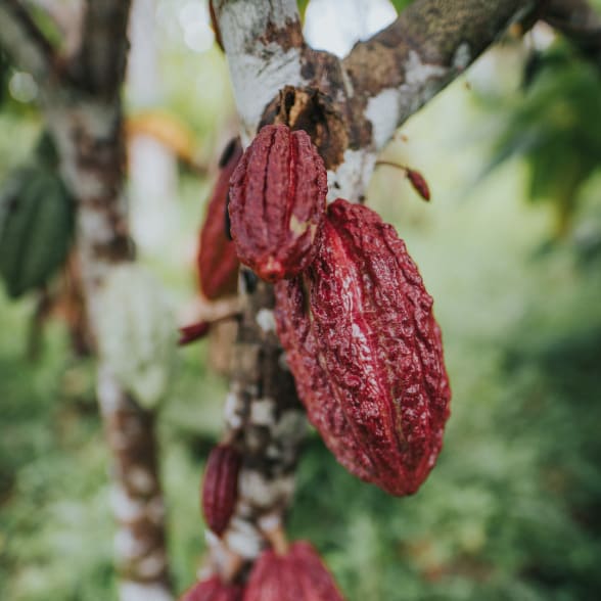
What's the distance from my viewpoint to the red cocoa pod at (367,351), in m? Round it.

It's about 0.52 m away.

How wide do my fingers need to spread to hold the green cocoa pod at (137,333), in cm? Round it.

The green cocoa pod at (137,333): about 8 cm.

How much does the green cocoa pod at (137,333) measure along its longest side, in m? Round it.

close to 0.15 m

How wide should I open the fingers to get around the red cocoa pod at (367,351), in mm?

Roughly 99 mm.

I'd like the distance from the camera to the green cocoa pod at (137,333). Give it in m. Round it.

Maybe 0.82 m.

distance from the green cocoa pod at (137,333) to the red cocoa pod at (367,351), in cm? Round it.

Roughly 37 cm in a straight line.

